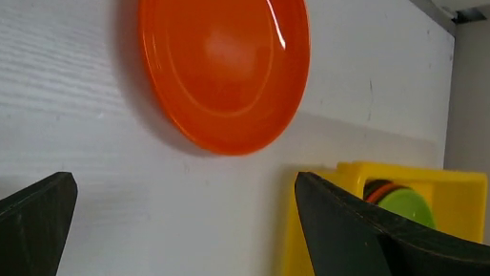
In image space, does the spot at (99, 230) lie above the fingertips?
No.
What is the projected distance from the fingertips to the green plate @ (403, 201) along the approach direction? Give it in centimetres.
Approx. 8.5 centimetres.
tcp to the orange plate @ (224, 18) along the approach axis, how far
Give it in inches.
5.0 inches along the approach axis.
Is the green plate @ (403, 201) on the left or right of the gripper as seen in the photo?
Right.
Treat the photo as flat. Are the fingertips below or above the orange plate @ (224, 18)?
The fingertips appear below the orange plate @ (224, 18) in the photo.
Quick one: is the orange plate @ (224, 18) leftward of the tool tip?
No.
